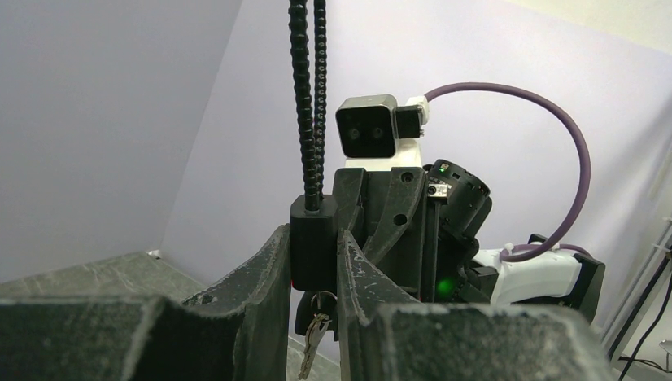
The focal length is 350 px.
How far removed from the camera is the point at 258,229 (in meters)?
0.88

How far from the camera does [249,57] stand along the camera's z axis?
34.47 inches

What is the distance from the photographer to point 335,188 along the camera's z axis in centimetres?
23.8

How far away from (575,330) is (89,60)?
76.3cm

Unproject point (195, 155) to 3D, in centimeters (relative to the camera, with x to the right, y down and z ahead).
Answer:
(-37.1, -9.1, 92.4)

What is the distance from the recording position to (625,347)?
64.6 centimetres

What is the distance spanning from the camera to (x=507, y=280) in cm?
37.9

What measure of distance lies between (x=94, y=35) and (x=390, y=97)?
59.7 cm

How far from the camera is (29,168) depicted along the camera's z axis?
0.58 metres

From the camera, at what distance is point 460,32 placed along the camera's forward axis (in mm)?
766

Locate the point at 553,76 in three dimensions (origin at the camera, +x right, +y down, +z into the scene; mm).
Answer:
(449, -236, 725)

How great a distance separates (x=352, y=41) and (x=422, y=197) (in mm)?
698

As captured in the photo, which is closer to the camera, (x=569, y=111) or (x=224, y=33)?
(x=569, y=111)

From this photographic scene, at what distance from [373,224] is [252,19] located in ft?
2.67

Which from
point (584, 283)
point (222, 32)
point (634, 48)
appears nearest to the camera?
point (584, 283)

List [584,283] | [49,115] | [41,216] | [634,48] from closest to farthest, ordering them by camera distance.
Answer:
[584,283]
[49,115]
[41,216]
[634,48]

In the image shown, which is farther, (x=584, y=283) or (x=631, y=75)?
(x=631, y=75)

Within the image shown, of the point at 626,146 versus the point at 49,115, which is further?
the point at 626,146

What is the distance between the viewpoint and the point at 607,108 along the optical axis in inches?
27.67

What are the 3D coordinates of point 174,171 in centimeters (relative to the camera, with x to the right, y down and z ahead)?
(-41.6, -4.9, 89.9)

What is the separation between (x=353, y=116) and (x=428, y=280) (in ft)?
0.41

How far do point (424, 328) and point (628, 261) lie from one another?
0.89 m

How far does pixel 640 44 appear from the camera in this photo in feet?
2.26
